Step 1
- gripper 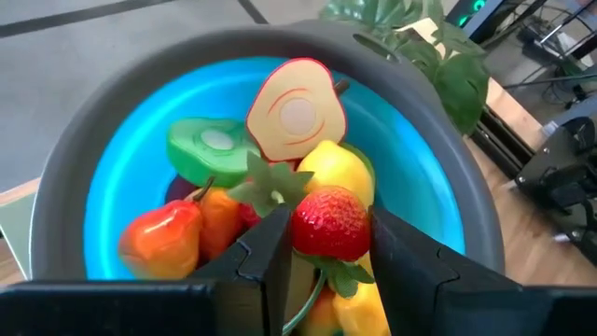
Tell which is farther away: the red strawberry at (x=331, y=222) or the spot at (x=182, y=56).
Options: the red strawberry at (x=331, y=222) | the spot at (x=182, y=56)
the spot at (x=182, y=56)
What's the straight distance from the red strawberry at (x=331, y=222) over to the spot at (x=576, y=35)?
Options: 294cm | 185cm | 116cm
294cm
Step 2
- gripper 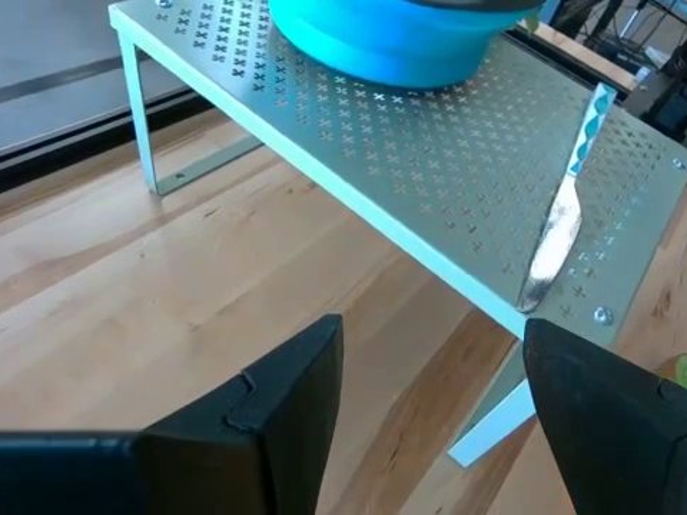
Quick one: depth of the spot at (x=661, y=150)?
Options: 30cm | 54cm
30cm
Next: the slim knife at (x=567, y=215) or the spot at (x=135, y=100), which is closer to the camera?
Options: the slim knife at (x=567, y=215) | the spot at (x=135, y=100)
the slim knife at (x=567, y=215)
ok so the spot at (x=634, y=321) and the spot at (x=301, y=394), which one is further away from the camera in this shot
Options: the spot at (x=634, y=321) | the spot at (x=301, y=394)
the spot at (x=634, y=321)
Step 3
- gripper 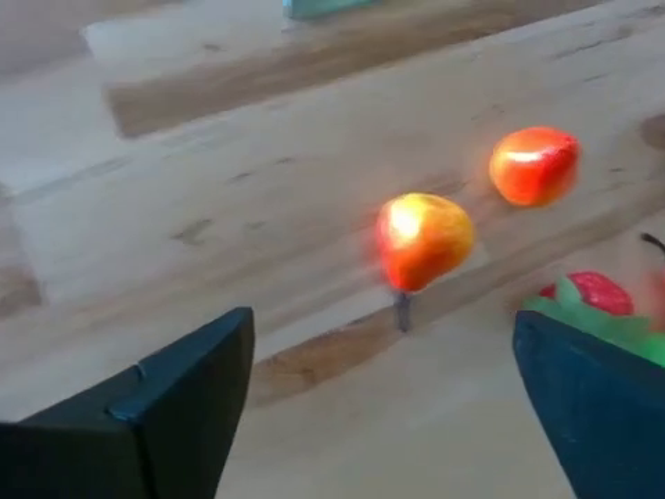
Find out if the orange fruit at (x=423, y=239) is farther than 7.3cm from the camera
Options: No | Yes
Yes
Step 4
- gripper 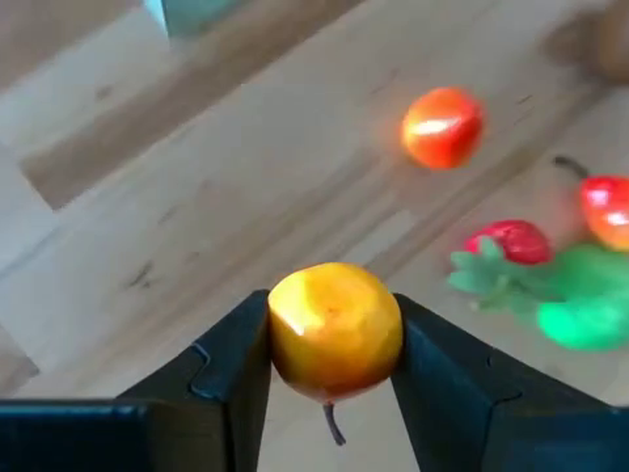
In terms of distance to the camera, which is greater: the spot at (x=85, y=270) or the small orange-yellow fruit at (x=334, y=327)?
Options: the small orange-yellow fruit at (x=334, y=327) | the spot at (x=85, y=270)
the spot at (x=85, y=270)
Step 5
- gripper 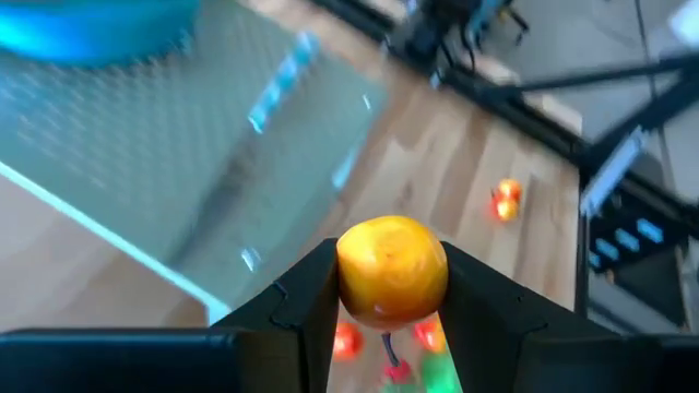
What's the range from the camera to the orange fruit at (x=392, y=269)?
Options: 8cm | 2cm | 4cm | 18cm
8cm
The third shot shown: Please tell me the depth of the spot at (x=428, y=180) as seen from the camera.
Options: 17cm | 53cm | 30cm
17cm
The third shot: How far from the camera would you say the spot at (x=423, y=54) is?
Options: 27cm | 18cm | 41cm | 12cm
18cm
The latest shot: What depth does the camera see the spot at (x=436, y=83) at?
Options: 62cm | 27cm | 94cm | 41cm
62cm
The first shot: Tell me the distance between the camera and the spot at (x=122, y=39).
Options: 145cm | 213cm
145cm
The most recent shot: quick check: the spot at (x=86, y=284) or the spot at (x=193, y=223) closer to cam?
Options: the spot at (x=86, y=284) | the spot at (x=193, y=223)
the spot at (x=193, y=223)
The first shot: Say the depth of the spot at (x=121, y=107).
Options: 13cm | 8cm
13cm
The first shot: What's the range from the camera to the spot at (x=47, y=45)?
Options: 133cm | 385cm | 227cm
133cm
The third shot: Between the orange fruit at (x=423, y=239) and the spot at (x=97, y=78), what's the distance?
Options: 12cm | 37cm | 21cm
12cm
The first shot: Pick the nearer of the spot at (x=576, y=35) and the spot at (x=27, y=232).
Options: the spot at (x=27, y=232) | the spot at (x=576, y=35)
the spot at (x=27, y=232)
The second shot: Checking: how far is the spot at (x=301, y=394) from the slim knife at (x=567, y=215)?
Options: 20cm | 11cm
20cm
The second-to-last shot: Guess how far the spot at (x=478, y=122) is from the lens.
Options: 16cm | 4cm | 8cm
16cm
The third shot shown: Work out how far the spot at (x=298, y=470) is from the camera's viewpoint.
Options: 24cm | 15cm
15cm
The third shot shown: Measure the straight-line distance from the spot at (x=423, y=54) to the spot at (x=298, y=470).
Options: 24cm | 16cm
16cm
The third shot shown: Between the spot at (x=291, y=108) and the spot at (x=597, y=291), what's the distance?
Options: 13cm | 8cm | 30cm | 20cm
13cm
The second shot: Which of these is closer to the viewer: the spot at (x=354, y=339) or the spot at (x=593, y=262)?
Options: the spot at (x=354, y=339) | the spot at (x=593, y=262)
the spot at (x=593, y=262)
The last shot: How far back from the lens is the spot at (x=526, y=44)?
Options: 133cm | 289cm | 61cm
289cm
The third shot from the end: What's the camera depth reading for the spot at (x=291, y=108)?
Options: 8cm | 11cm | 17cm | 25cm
17cm
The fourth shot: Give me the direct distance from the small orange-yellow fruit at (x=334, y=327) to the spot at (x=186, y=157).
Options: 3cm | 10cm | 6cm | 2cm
10cm
